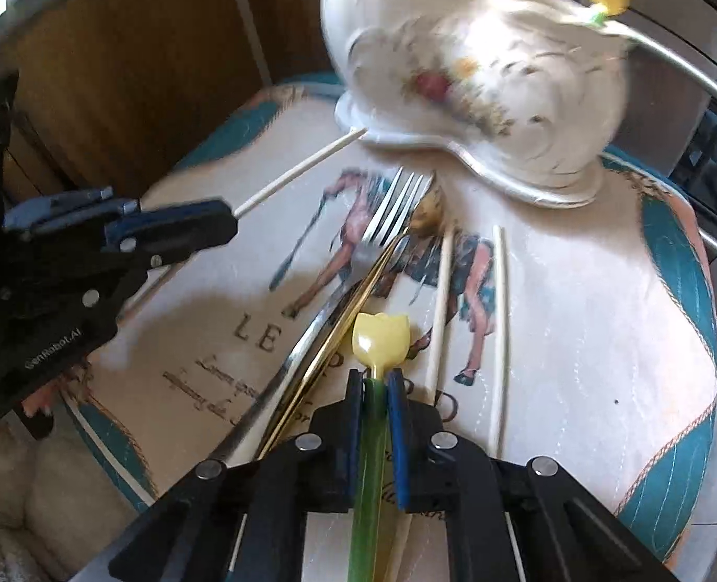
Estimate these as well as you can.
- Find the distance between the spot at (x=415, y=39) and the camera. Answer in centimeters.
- About 11.8 cm.
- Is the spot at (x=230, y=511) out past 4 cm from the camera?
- Yes.
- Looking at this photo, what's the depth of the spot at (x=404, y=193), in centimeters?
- About 18.5 cm.
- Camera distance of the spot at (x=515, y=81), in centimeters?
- About 10.3 cm.
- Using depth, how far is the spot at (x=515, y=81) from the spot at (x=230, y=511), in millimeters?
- About 178 mm.
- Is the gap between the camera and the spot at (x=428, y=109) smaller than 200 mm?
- Yes.
